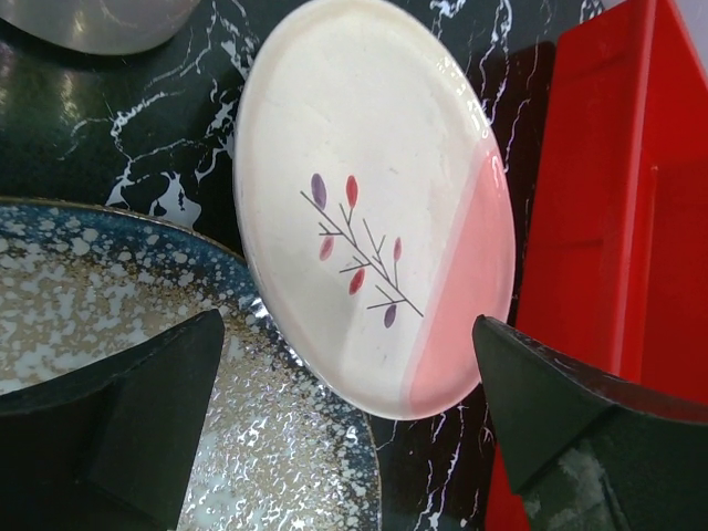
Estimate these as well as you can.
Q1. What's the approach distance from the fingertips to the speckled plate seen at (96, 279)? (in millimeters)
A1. About 7 mm, forward only.

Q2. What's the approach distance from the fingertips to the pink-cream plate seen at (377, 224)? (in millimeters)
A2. About 68 mm, forward only.

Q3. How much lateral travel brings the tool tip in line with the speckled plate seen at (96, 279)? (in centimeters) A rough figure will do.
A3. Best guess: 8 cm left.

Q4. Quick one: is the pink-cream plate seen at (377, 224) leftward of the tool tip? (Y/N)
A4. N.

